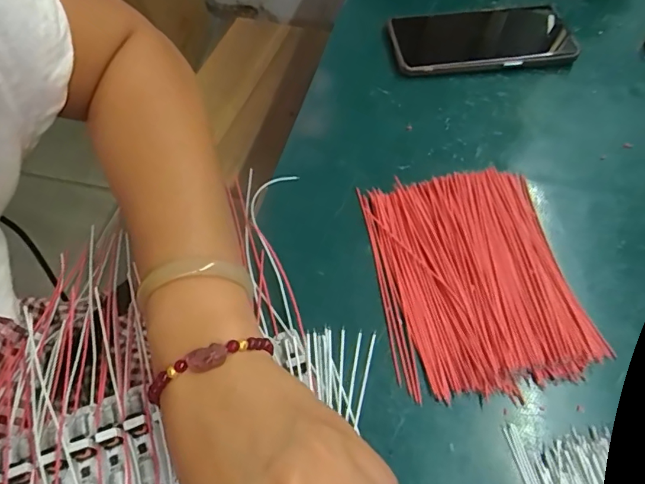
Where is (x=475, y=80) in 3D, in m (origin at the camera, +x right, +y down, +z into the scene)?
(0.137, -0.145, 0.414)

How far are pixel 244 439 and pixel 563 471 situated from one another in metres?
0.177

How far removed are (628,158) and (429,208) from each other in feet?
0.584

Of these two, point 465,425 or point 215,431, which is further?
point 465,425

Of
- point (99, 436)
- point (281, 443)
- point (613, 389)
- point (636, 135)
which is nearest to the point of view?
point (281, 443)

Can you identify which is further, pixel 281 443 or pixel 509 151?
pixel 509 151

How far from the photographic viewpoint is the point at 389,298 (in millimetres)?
301

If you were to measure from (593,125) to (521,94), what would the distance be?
64 millimetres

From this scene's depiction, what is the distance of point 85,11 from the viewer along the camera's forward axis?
0.278 meters

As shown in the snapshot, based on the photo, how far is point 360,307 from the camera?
0.971ft

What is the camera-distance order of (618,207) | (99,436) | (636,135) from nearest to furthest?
(99,436), (618,207), (636,135)

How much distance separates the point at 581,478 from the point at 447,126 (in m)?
0.261

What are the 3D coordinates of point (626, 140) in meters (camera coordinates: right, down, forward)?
(0.248, -0.083, 0.378)

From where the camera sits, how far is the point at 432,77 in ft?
1.363

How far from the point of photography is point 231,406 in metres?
0.200

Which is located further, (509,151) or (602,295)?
(509,151)

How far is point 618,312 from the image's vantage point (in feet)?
0.977

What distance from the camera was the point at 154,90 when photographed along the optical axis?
28.8cm

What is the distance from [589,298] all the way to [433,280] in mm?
104

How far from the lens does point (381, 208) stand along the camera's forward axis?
0.331 m

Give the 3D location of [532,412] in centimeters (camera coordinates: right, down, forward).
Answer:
(12.1, 9.9, 26.8)

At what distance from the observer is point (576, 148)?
0.371m

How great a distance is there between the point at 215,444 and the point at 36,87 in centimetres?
20.4
